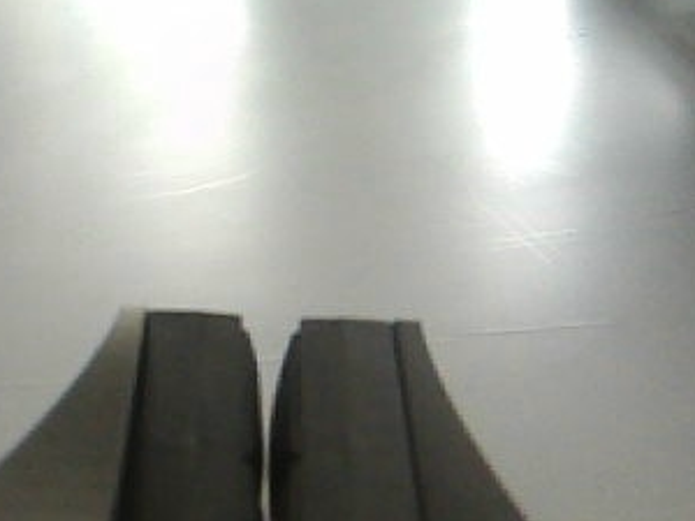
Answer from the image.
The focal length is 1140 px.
Measured from the camera, the spot at pixel column 642, row 100 is 2.6 m away.
The camera is separated from the spot at pixel column 251, row 202 by 2.2 m.
Depth-wise, the spot at pixel column 610, row 84 exceeds the spot at pixel column 10, row 306 by 0.7 m.
Seen from the camera, the spot at pixel column 306, row 225 lies at a depth of 2.1 m.
The depth of the spot at pixel column 72, row 276 is 2.0 m.
The picture puts the spot at pixel column 360, row 262 at a depth of 2.0 m.
distance from the spot at pixel column 610, row 84 to the spot at pixel column 10, row 306 is roughly 1.5 m
In the real scene, the spot at pixel column 360, row 262 and the spot at pixel column 251, row 202 are separated by 0.3 m, point to point.
